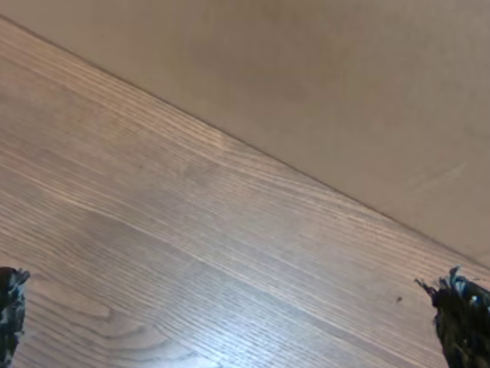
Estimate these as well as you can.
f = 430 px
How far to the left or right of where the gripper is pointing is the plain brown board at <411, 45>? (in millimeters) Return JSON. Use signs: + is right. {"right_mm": 145}
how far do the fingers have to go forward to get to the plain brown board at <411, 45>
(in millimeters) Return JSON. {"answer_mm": 284}
